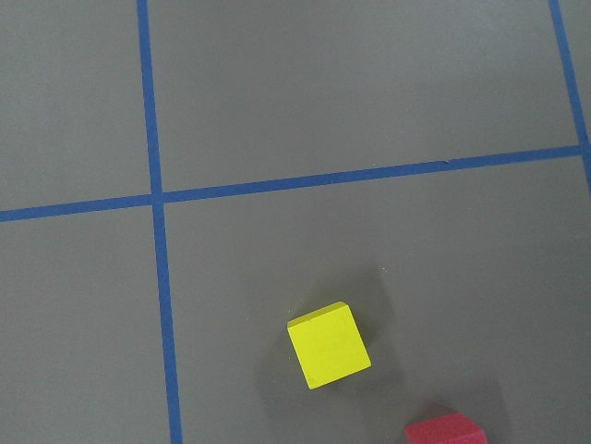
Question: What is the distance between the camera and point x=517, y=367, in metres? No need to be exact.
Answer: roughly 0.37 m

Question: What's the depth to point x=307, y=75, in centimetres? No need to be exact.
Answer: roughly 40 cm

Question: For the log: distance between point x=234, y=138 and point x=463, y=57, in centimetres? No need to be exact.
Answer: roughly 23 cm

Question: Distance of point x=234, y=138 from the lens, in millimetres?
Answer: roughly 395 mm

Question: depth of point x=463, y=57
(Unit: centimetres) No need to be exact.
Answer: roughly 41 cm

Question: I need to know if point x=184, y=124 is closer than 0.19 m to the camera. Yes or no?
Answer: no

